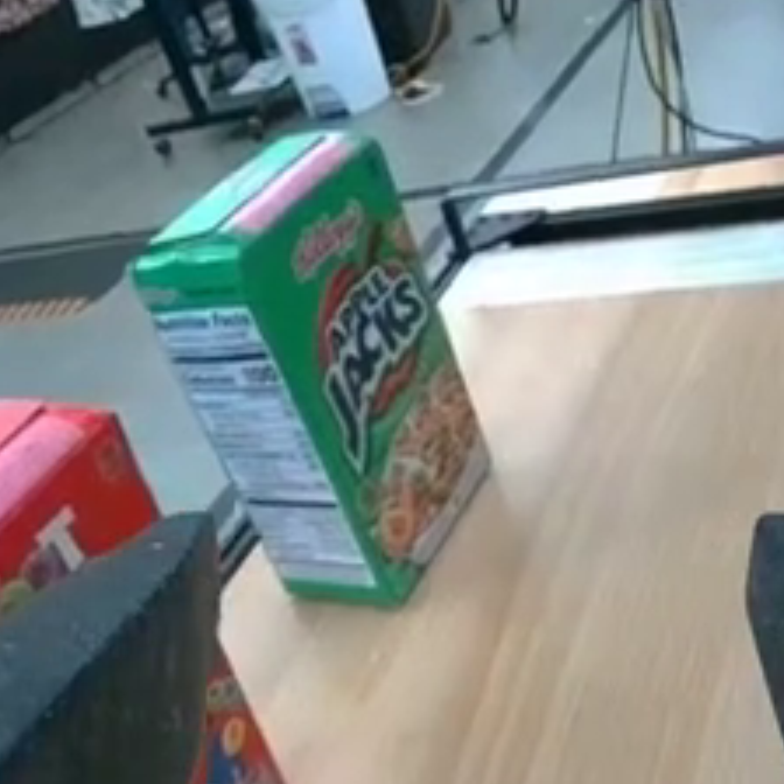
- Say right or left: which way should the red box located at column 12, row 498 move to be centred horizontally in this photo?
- Right.
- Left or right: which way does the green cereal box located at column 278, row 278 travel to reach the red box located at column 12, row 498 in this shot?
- Left.
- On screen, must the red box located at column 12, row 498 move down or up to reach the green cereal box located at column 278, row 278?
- Up.
